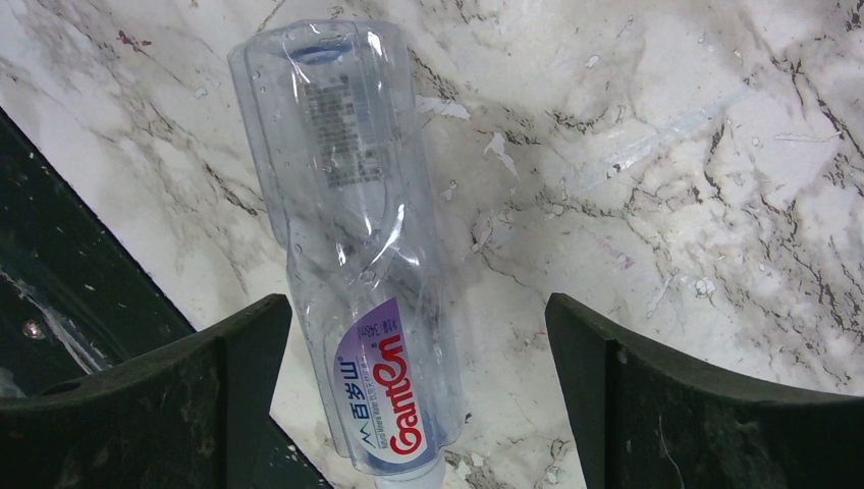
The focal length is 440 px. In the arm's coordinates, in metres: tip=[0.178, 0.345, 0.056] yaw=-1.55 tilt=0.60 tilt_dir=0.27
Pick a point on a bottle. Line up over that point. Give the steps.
Bottle: pixel (319, 71)
Where the gripper would land: (433, 263)
Offset right in the picture ≈ -0.033 m
Offset up in the picture ≈ 0.074 m
Picture right, in the arm's axes = (cos(yaw), sin(yaw)) = (cos(-1.55), sin(-1.55)) = (0.021, -1.000)
Picture up, in the arm's axes = (-sin(yaw), cos(yaw)) = (1.000, 0.021)
Move = offset right * picture right + offset up * picture up = -0.033 * (0.021, -1.000) + 0.074 * (1.000, 0.021) = (0.073, 0.035) m
Target = tip + move = (0.178, 0.345) + (0.073, 0.035) = (0.251, 0.380) m
Distance to move = sqrt(0.073^2 + 0.035^2) = 0.081 m
Lined up already (within 0.02 m)? 0.081 >= 0.02, so no
